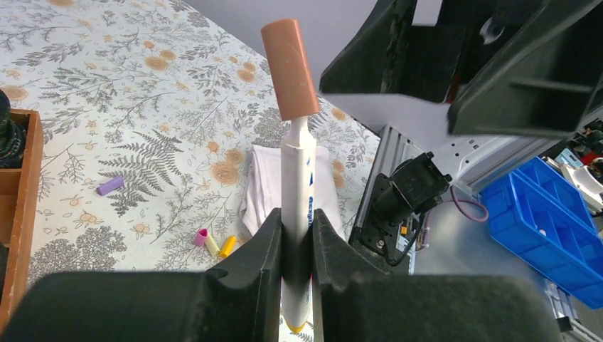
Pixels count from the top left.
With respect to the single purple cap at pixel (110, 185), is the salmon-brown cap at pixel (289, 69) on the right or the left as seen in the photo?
Right
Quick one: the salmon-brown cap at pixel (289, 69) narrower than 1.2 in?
Yes
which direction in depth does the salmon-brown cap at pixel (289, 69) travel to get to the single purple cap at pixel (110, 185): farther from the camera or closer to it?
Farther
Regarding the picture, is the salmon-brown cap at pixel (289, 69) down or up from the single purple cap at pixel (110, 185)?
Up
